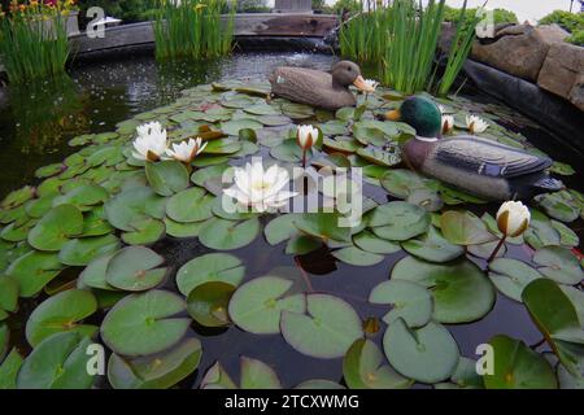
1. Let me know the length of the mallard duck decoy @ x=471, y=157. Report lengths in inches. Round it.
15 in.
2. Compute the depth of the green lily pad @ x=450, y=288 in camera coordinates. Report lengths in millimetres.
678 mm.
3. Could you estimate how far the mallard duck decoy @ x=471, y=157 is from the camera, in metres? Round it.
0.88 m.
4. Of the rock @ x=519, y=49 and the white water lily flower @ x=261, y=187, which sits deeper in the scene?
The rock.
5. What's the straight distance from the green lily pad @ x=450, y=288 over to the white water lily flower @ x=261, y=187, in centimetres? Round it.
35 cm.
